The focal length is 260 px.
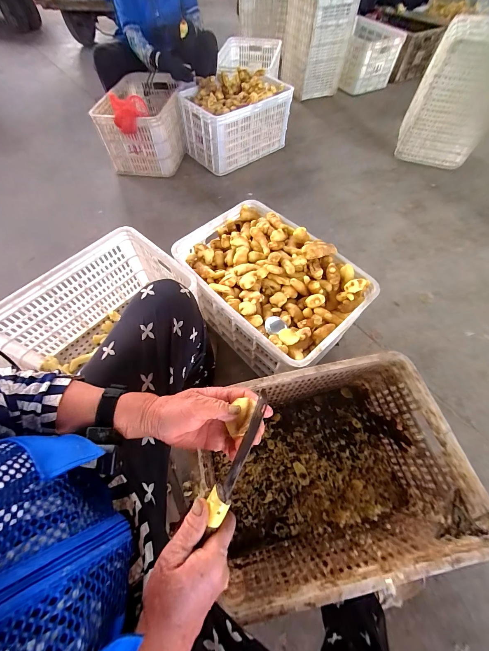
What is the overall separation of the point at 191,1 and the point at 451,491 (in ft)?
7.916

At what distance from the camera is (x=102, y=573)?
24.3 centimetres

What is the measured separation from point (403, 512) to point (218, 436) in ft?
2.056

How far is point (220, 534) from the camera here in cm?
29.2

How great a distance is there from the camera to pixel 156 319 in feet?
1.486

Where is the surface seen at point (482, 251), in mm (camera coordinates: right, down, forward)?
(1055, -338, 1179)

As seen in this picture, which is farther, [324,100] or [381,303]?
[324,100]

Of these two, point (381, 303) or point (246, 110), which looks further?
point (246, 110)

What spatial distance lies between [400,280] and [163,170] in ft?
4.158

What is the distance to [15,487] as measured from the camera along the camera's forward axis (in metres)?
0.219

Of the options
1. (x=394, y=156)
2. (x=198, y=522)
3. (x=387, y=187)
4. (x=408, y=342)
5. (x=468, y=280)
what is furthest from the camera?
(x=394, y=156)

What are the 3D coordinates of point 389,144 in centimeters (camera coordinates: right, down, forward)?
(84.6, -106.8, 149.0)

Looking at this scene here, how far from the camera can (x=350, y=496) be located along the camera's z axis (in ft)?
2.386

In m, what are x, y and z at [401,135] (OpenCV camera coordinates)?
(0.876, -1.075, 1.427)

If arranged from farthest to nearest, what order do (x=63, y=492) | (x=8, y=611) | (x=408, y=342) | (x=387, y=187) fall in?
(x=387, y=187) > (x=408, y=342) > (x=63, y=492) > (x=8, y=611)

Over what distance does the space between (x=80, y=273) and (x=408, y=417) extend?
98.0cm

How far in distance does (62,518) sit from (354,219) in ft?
4.604

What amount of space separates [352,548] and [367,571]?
0.106 metres

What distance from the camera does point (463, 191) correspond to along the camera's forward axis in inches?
54.85

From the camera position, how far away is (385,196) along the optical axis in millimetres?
1306

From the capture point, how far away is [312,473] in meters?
0.754

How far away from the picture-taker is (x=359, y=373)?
2.360ft

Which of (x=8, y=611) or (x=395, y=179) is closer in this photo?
(x=8, y=611)
